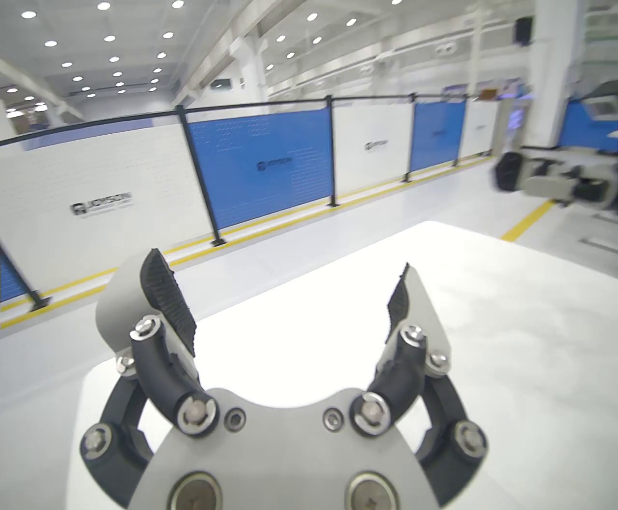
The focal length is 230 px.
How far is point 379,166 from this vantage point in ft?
10.038

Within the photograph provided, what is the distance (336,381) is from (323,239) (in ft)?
5.837

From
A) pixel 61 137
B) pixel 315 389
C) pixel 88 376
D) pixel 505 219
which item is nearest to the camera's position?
pixel 315 389

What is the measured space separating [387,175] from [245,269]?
255.7 cm

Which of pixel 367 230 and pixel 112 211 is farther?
pixel 367 230

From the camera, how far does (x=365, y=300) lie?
1.590 ft

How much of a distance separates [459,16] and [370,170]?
5710 mm

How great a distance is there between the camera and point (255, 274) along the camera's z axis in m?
1.733

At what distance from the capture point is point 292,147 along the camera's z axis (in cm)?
229.8

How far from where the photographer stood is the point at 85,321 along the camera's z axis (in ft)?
4.762

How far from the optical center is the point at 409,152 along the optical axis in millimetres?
3259

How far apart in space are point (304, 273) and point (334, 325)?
4.112ft

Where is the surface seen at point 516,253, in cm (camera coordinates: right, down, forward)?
(57.8, -1.0, 56.3)

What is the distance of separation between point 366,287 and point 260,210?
2.000m

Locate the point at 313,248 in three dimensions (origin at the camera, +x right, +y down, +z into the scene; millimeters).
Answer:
(177, -75, 1951)

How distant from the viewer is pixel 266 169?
7.353ft

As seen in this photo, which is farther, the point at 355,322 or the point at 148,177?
the point at 148,177

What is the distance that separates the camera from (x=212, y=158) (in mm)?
1950

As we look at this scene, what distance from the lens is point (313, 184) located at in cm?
260.8

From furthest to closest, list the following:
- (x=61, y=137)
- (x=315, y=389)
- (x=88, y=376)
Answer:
(x=61, y=137) > (x=88, y=376) > (x=315, y=389)

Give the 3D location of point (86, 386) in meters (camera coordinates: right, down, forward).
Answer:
(-0.362, 0.225, 0.378)

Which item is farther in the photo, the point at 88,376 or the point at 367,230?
the point at 367,230

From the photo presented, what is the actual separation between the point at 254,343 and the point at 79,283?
214.7 cm
